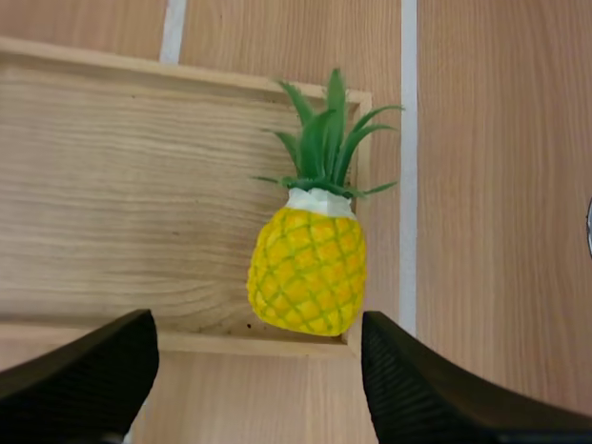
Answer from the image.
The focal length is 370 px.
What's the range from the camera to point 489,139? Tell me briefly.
Looking through the camera, point 489,139 is about 26.3 centimetres away.
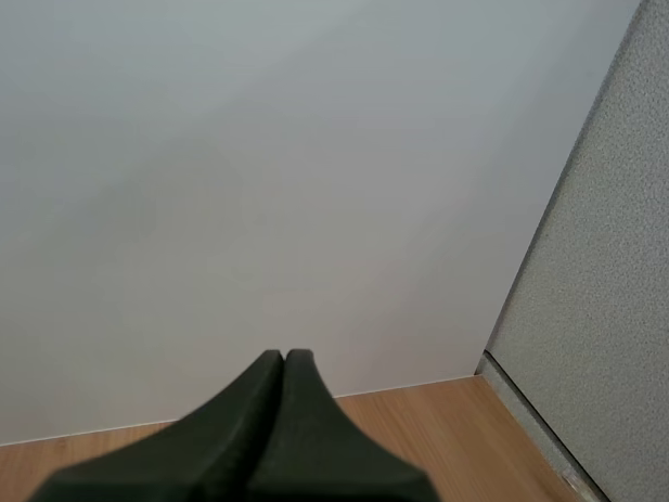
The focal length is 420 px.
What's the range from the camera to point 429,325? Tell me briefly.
Looking through the camera, point 429,325 is about 52.8 centimetres away.
